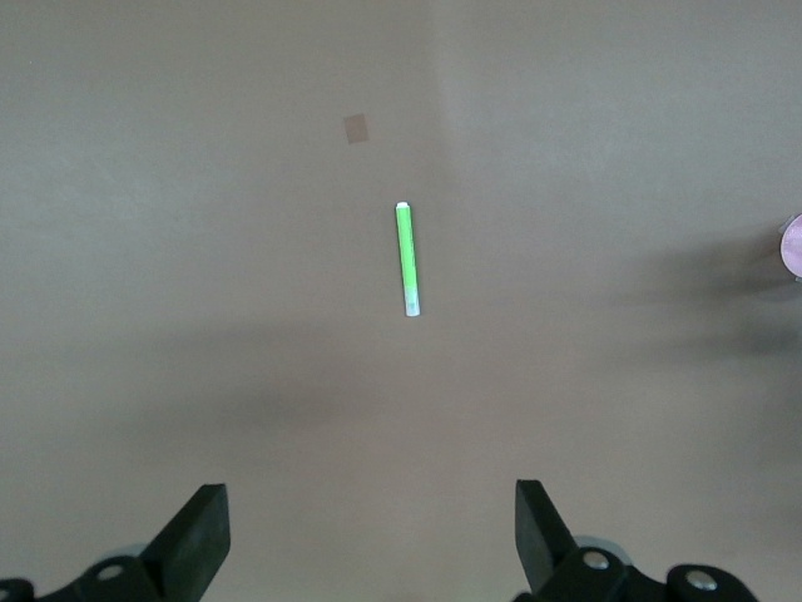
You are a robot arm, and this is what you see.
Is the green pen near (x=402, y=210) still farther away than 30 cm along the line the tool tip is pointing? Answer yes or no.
Yes.
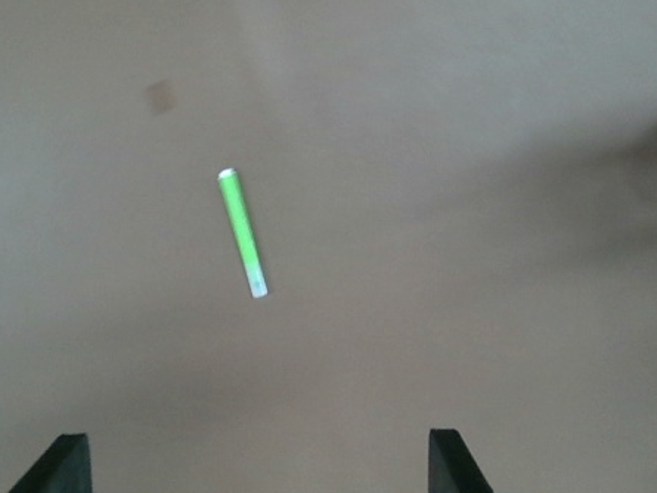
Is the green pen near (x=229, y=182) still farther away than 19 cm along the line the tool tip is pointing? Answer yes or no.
Yes.
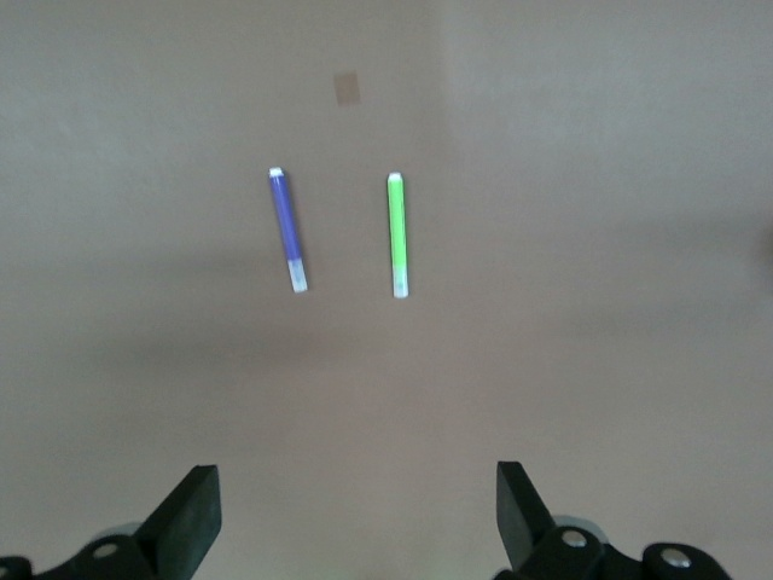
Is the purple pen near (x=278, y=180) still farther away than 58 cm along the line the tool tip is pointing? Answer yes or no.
No.
